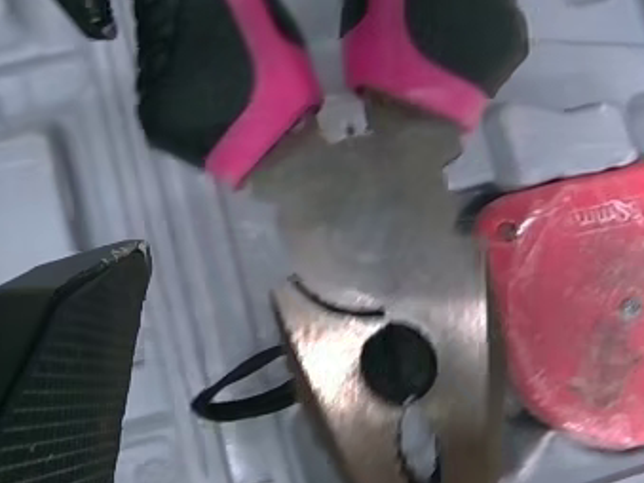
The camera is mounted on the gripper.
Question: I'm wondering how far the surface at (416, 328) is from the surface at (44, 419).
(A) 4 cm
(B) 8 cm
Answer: A

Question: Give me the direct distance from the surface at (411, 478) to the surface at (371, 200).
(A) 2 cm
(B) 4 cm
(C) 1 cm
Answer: B

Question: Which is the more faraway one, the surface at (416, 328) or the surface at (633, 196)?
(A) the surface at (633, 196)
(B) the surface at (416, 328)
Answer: A

